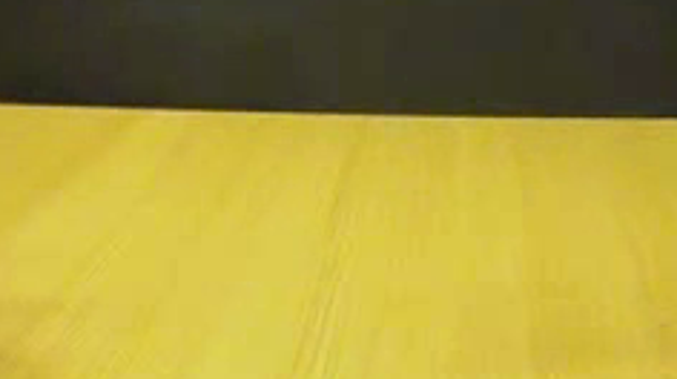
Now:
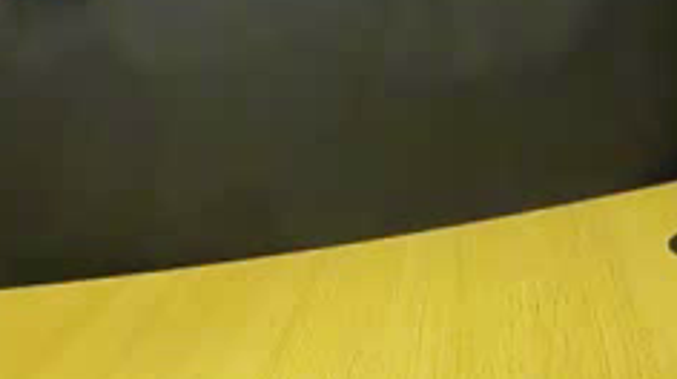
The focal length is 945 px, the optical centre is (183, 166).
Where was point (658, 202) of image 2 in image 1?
out of view
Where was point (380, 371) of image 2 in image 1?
[452, 250]
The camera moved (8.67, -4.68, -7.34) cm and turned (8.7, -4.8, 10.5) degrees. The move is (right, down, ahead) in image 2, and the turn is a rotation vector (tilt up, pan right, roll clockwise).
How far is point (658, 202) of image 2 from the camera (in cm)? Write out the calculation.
Same point in image 1: out of view, so can't triangulate
Depth by eye ≈ 70.4 cm
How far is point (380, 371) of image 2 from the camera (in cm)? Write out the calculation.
Same point in image 1: (452, 250)
Lens distortion: too large to triangulate
Depth by eye ≈ 56.3 cm
